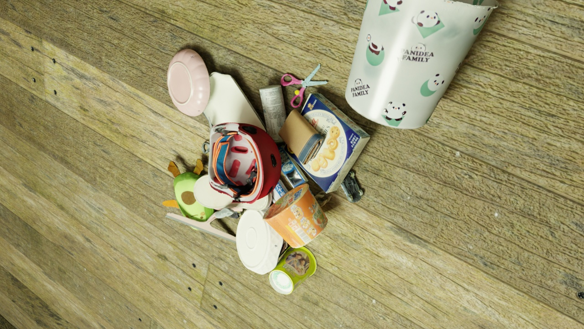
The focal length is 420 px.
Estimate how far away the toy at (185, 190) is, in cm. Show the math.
Edges: (199, 158), (199, 221)
True size across the line of sight ≈ 20.0 cm
Apparent size = 221 - 158 = 63 px
Depth = focal length * true size / apparent size = 420 * 20.0 / 63 = 133.3 cm
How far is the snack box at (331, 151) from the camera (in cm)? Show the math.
Edges: (301, 111), (357, 159)
True size across the line of sight ≈ 18.4 cm
Apparent size = sqrt((357 - 301)^2 + (159 - 111)^2) = 74 px
Depth = focal length * true size / apparent size = 420 * 18.4 / 74 = 104.4 cm
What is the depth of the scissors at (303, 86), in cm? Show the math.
Edges: (280, 82), (320, 66)
True size across the line of sight ≈ 10.9 cm
Apparent size = sqrt((320 - 280)^2 + (82 - 66)^2) = 43 px
Depth = focal length * true size / apparent size = 420 * 10.9 / 43 = 106.5 cm
